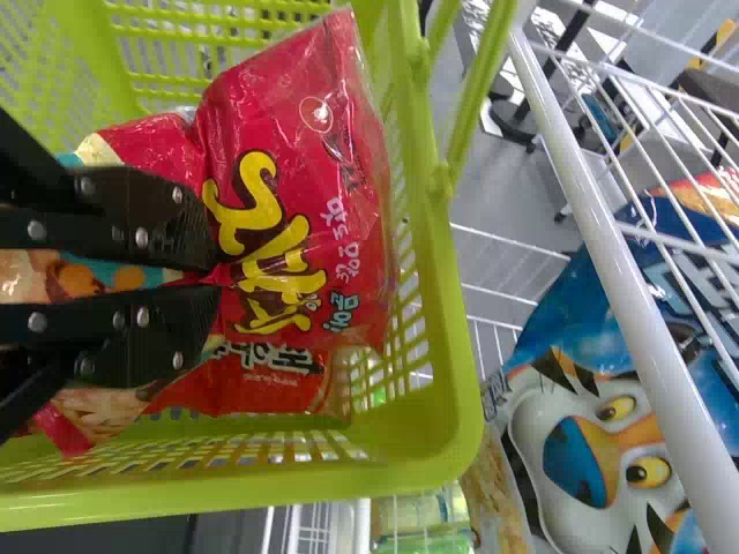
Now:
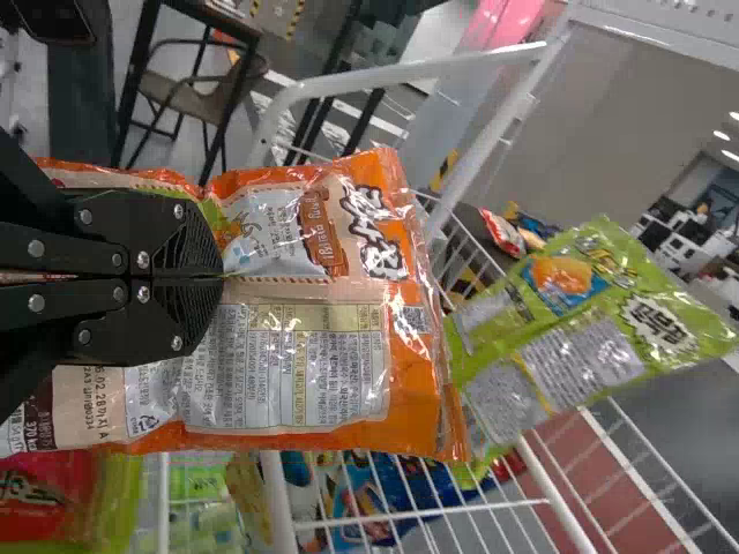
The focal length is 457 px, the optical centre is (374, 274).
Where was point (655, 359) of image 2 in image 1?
out of view
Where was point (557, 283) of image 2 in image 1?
out of view
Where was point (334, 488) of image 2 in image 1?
[669, 539]
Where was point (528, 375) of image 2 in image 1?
out of view
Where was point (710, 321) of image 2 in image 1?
out of view
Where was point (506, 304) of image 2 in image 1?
out of view
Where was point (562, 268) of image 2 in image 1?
out of view
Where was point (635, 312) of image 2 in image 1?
out of view
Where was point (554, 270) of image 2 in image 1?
out of view
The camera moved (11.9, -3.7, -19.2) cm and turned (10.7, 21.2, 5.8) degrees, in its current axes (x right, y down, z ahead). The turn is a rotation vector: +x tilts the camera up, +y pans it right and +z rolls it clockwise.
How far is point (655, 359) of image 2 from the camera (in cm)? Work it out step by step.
Match in image 1: out of view, so can't triangulate
Depth by eye ≈ 32.1 cm
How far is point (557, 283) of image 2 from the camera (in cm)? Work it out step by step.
Match in image 1: out of view, so can't triangulate
Depth by eye ≈ 38.3 cm
